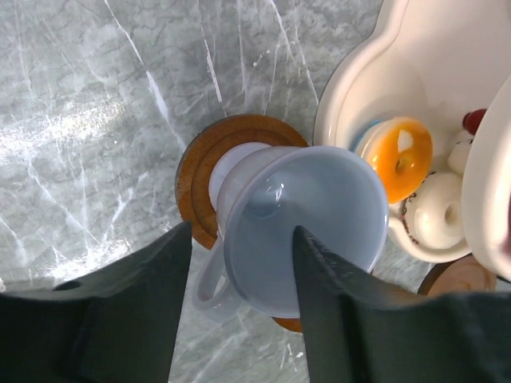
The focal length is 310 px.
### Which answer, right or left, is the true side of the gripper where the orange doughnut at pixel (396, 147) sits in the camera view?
Right

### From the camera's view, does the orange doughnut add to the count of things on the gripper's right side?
Yes

